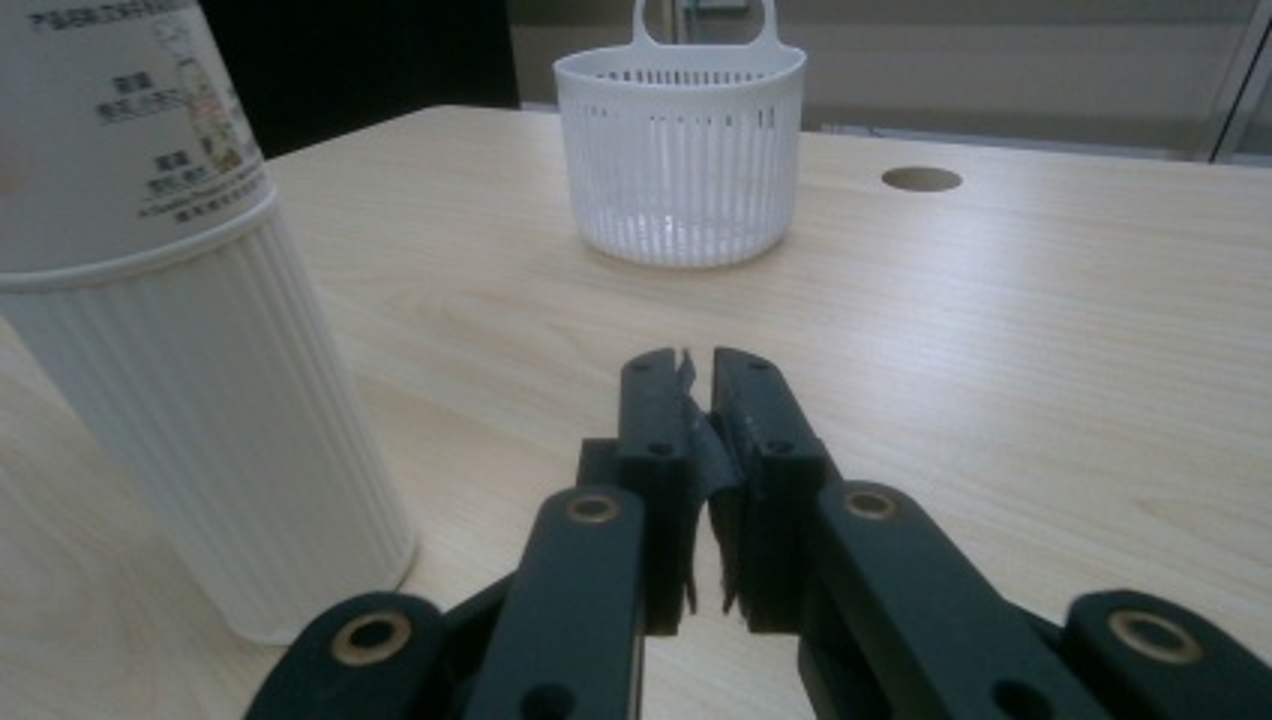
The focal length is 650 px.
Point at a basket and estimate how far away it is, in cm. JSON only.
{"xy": [676, 112], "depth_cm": 28.8}
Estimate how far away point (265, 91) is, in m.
1.088
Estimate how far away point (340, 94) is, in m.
1.181
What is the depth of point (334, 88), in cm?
116.9
